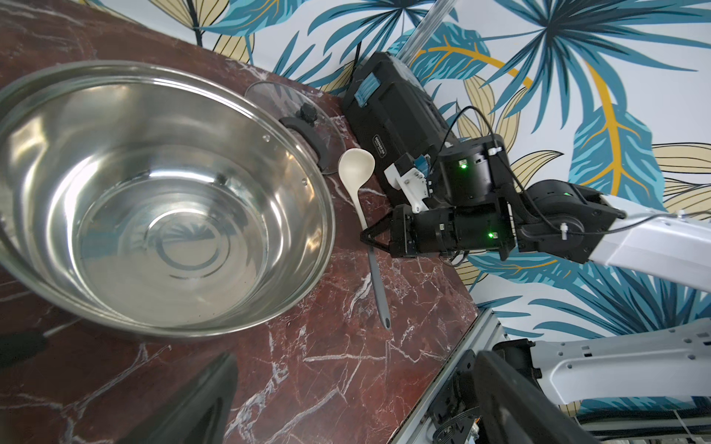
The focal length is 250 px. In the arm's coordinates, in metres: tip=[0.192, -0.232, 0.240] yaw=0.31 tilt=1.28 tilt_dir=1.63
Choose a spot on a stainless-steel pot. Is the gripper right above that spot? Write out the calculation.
Stainless-steel pot: pixel (166, 205)
Spot straight below the gripper: (196, 418)
Error right in the image ≈ -0.107 m
Error up in the image ≈ 0.187 m
Image right, in the arm's axes = (cos(yaw), sin(yaw)) = (cos(0.31), sin(0.31)) = (0.952, 0.305)
Image up, in the arm's axes = (-sin(yaw), cos(yaw)) = (-0.305, 0.952)
Move = error right × image right + error up × image up = -0.107 × (0.952, 0.305) + 0.187 × (-0.305, 0.952) = (-0.159, 0.145) m
Target = tip + move = (0.192, -0.232) + (-0.159, 0.145) = (0.033, -0.087) m
Distance to move = √((-0.159)² + 0.145²) = 0.215 m
Lined up (within 0.02 m)? 0.215 ≥ 0.02, so no
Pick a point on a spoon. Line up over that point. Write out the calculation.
Spoon: pixel (356, 164)
Spot straight below the gripper: (196, 418)
Error right in the image ≈ 0.110 m
Error up in the image ≈ 0.346 m
Image right, in the arm's axes = (cos(yaw), sin(yaw)) = (cos(0.31), sin(0.31)) = (0.952, 0.305)
Image up, in the arm's axes = (-sin(yaw), cos(yaw)) = (-0.305, 0.952)
Move = error right × image right + error up × image up = 0.110 × (0.952, 0.305) + 0.346 × (-0.305, 0.952) = (-0.001, 0.363) m
Target = tip + move = (0.192, -0.232) + (-0.001, 0.363) = (0.191, 0.131) m
Distance to move = √((-0.001)² + 0.363²) = 0.363 m
Lined up before moving (within 0.02 m)? 0.363 ≥ 0.02, so no
